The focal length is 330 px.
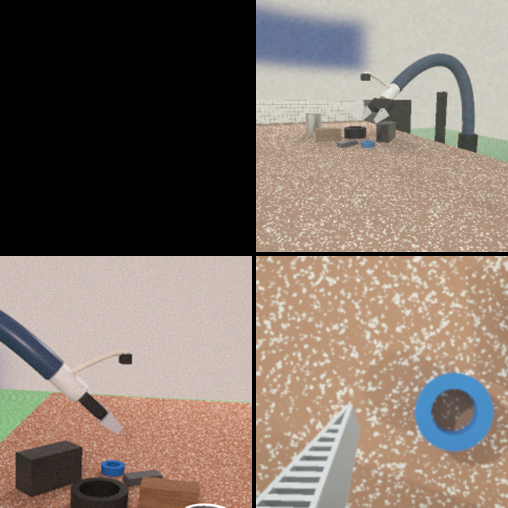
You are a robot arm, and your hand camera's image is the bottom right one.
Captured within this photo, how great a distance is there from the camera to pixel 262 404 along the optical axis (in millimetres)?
264

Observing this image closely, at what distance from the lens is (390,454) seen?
0.249 m

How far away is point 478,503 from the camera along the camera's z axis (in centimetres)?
23.9

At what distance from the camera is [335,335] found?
25.5 cm

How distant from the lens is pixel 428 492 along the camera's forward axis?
0.245m

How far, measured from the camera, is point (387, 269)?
0.248 metres

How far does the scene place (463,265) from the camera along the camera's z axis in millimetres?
239
